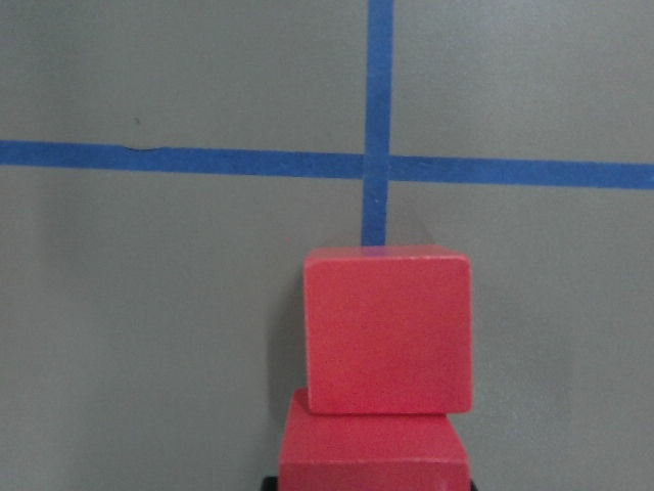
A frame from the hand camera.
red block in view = yes
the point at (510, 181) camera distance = 18.8 cm
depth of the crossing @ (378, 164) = 18.9 cm
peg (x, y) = no peg in view
